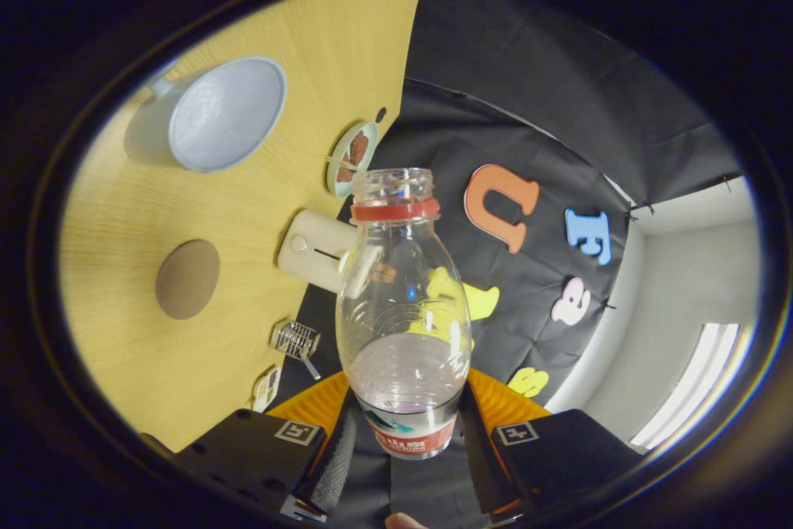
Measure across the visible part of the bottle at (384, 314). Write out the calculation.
Real span ≈ 5.3 cm
Edge pixels: (335, 318), (467, 310)
Span in pixels = sqrt((467 - 335)^2 + (318 - 310)^2) = 132 px
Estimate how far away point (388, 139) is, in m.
0.730
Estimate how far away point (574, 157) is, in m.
0.833
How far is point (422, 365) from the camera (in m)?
0.087
